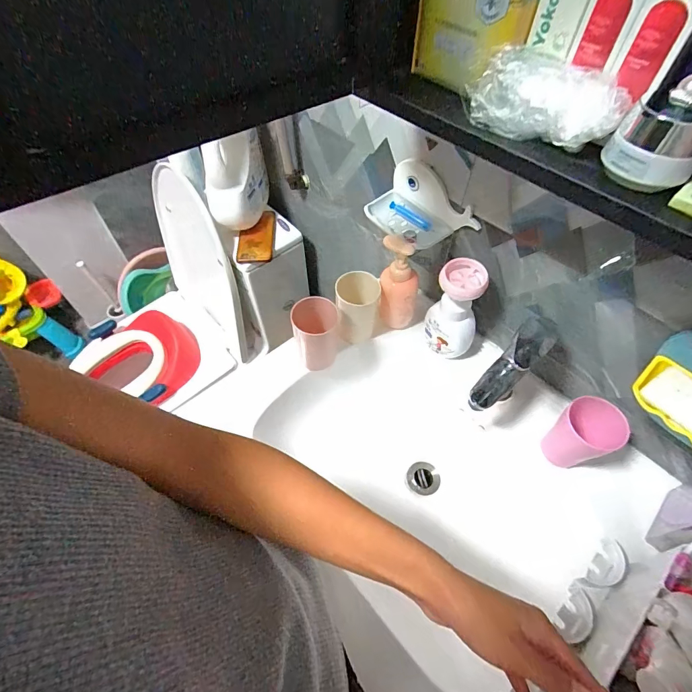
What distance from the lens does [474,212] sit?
0.521 m

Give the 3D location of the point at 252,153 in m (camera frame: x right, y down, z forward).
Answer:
(-0.190, -0.389, 0.776)

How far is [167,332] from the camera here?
3.550ft

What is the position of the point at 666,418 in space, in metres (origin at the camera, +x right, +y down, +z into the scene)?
(0.334, 0.075, 0.400)

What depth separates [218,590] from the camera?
0.873 ft

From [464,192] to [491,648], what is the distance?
19.34 inches

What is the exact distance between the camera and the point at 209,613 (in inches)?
9.79

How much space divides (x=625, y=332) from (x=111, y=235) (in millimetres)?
1496

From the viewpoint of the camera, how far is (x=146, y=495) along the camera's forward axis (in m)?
0.244

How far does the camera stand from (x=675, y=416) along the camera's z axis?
39.9cm

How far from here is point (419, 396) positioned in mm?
704

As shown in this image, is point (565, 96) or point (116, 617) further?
point (565, 96)

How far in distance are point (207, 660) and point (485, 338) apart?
573 millimetres

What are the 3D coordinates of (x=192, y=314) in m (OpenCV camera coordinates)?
(-0.442, -0.090, 1.102)

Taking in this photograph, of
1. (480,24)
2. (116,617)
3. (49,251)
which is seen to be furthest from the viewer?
(49,251)

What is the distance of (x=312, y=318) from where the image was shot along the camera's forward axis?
1.993 ft

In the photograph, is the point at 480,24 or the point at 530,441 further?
the point at 530,441

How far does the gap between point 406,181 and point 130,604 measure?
57.3cm

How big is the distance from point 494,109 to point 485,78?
27mm

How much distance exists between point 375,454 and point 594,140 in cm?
56.8

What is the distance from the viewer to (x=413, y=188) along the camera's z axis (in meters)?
0.574

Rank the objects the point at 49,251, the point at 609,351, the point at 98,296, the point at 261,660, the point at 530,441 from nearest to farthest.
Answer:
1. the point at 261,660
2. the point at 609,351
3. the point at 530,441
4. the point at 49,251
5. the point at 98,296

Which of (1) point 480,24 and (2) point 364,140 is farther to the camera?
(2) point 364,140
